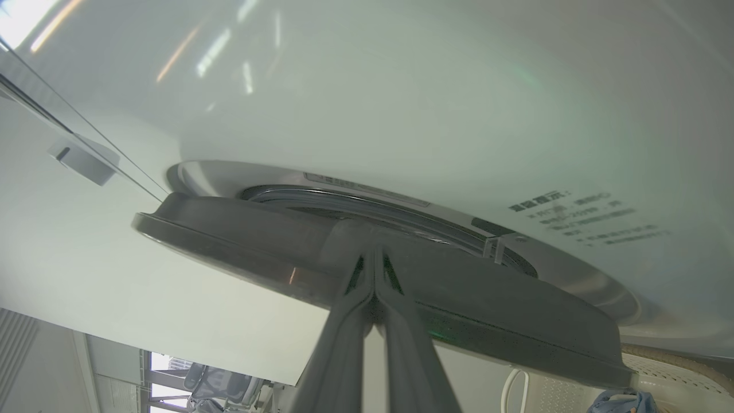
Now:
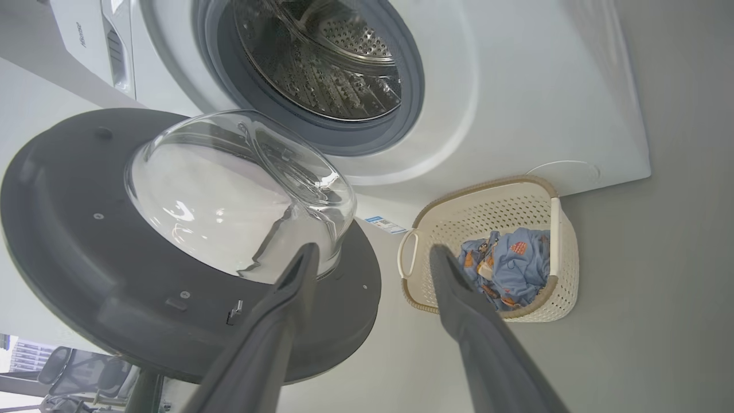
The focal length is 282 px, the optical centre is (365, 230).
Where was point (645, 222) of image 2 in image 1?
out of view
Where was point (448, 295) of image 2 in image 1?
on the gripper
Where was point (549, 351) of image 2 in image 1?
out of view
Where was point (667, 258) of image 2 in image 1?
out of view
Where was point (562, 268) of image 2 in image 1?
out of view
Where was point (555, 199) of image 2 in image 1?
out of view
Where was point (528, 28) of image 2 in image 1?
out of view
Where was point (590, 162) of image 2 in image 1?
out of view
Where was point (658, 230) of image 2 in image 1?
out of view
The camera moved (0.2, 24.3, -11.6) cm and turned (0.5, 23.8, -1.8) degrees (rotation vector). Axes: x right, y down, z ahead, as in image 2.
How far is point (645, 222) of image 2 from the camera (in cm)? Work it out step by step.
Match in image 1: out of view, so can't triangulate
Depth by eye ≈ 41.6 cm
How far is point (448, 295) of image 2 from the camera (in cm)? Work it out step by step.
Match in image 1: it moves with the camera, so can't triangulate
Depth by eye ≈ 8.3 cm
